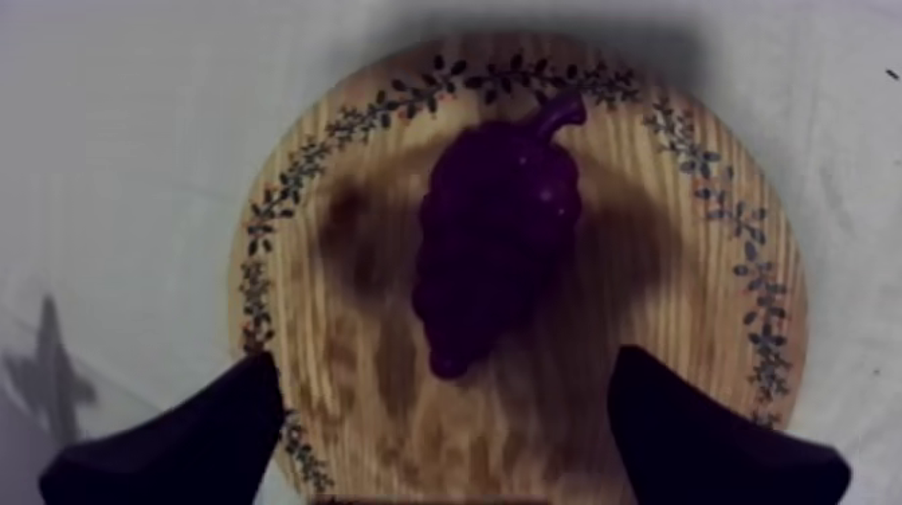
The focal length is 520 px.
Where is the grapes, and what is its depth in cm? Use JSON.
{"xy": [497, 247], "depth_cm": 19.8}
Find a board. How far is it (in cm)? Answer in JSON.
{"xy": [673, 269], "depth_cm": 22.1}
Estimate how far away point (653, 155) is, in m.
0.214
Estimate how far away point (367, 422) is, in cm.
27.6
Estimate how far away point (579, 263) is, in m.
0.235
